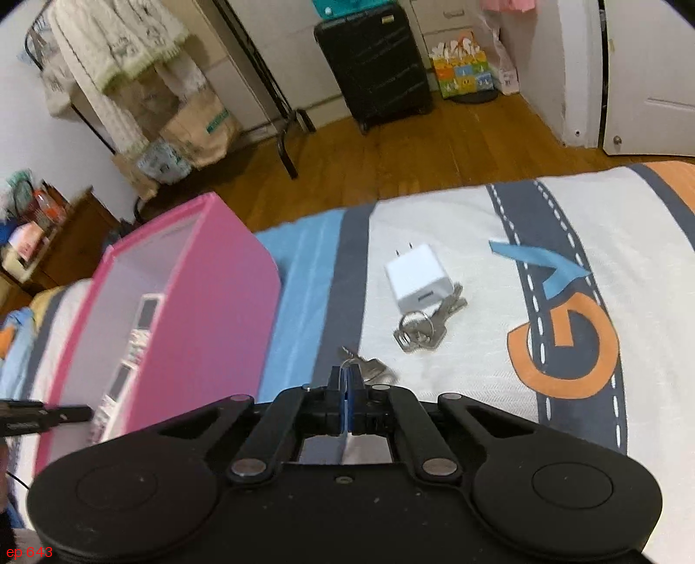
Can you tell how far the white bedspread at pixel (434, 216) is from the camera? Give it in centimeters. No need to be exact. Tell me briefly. Around 28 centimeters.
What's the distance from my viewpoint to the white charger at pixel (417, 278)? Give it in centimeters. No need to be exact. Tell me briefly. Around 22 centimeters.
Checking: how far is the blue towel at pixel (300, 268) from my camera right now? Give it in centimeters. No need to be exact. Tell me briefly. 31 centimeters or so.
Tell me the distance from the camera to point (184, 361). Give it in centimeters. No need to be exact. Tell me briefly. 18 centimeters.
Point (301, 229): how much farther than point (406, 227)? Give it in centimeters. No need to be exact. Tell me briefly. 7 centimeters, approximately.
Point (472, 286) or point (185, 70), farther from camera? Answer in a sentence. Point (185, 70) is more distant.
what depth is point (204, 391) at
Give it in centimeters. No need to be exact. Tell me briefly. Maybe 19 centimeters.
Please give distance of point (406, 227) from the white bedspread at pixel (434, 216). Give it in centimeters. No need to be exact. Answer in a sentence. It's about 3 centimeters.
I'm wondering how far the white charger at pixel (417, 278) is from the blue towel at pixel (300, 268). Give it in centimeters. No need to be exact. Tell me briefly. Roughly 13 centimeters in a straight line.
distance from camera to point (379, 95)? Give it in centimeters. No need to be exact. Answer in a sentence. It's roughly 111 centimeters from the lens.
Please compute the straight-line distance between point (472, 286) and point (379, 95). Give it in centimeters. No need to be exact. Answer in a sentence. My estimate is 121 centimeters.
